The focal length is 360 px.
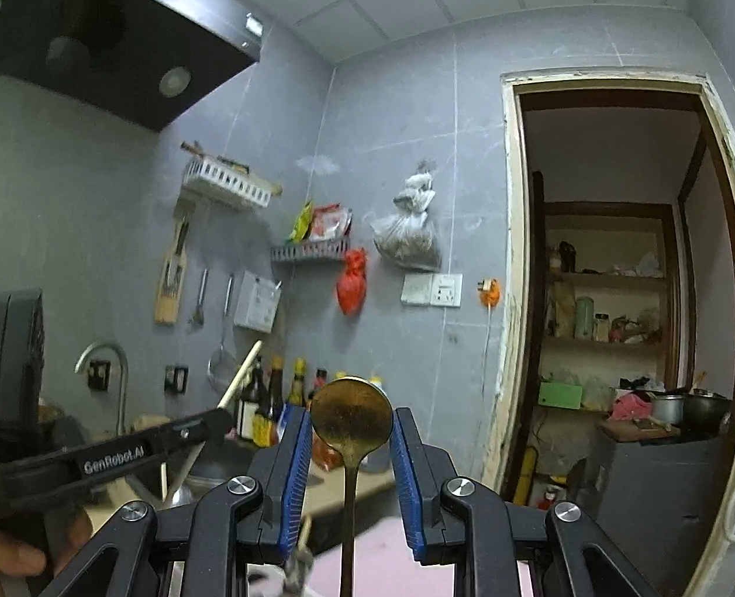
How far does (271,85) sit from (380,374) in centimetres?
109.4

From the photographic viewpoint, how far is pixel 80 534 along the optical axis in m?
0.103

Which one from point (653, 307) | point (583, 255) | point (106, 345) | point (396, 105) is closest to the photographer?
point (106, 345)

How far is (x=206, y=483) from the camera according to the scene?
0.548 m

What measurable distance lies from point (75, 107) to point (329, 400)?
101.6 centimetres

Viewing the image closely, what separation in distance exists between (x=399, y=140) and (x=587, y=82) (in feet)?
2.231

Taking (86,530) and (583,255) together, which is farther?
(583,255)

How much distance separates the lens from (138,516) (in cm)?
5.6

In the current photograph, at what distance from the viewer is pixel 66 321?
2.070 feet

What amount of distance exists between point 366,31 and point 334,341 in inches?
49.73

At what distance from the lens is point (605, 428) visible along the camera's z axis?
1082 millimetres

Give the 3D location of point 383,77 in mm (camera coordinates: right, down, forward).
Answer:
(77, -884, 1241)

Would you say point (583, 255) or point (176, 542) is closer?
point (176, 542)

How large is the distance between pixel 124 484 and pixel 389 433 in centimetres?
64.9

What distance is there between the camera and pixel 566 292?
190.9 centimetres

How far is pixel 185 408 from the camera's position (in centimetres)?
90.5

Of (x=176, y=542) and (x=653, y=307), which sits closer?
(x=176, y=542)

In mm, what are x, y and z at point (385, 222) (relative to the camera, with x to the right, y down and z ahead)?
(50, -211, 983)

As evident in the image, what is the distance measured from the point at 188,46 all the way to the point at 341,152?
0.812 metres

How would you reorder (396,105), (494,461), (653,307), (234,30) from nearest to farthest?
(234,30), (494,461), (396,105), (653,307)

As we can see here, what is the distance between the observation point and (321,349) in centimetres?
112.4

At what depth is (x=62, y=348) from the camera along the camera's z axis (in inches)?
24.32

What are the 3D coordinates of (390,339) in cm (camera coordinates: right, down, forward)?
(6.6, 11.4, 100.3)
